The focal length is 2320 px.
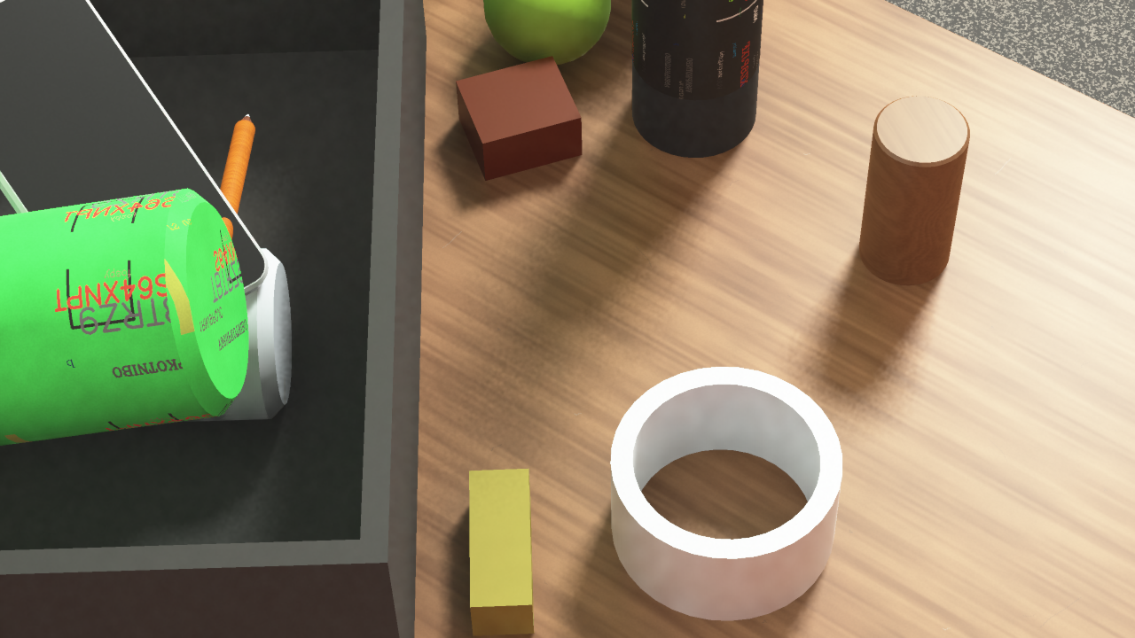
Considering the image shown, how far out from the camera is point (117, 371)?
84.0cm

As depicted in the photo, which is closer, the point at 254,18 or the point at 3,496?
the point at 3,496

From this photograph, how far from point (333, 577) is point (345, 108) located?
349mm

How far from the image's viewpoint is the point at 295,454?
3.276 ft

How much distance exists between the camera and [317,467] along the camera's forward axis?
994 mm

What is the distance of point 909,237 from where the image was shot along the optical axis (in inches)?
40.29

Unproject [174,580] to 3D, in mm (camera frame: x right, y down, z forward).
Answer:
(-141, 94, 833)

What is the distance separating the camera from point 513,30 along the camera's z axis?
110.6 cm

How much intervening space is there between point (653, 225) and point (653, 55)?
79 mm

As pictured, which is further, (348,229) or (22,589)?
(348,229)

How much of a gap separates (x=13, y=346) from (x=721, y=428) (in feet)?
1.003

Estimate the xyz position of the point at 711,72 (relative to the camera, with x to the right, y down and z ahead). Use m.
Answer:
(0.066, -0.113, 1.056)

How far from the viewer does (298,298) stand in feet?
3.448

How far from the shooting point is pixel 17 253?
84.8 cm

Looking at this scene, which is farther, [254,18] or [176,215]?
[254,18]

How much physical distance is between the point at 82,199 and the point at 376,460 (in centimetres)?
18.3

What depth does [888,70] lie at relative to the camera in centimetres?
113.4

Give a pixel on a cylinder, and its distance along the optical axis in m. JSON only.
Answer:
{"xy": [913, 190], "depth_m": 0.998}
